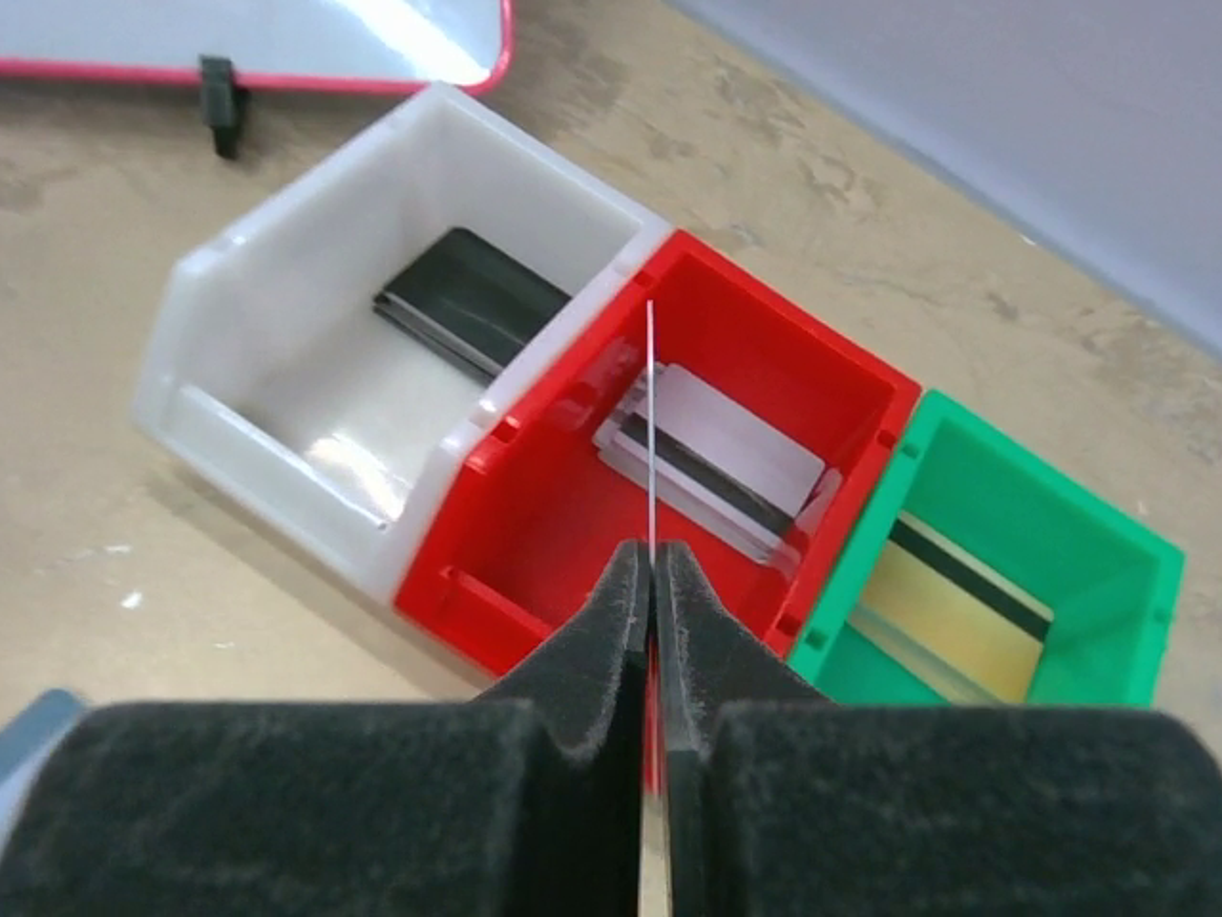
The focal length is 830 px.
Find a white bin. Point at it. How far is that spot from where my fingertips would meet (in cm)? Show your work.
Where the fingertips would meet: pixel (652, 557), depth ≈ 15.0 cm
White bin: pixel (327, 421), depth ≈ 34.6 cm
Forward = object depth − fingertip depth = 34.6 − 15.0 = 19.6 cm
Right of the fingertips ≈ -13.8 cm
Down from the fingertips ≈ -3.7 cm
Total distance = √(forward² + right² + down²) = √(19.6² + (-13.8)² + (-3.7)²) = 24.3 cm
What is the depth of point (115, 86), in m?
0.402
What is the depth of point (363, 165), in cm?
32.0
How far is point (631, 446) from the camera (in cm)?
36.2
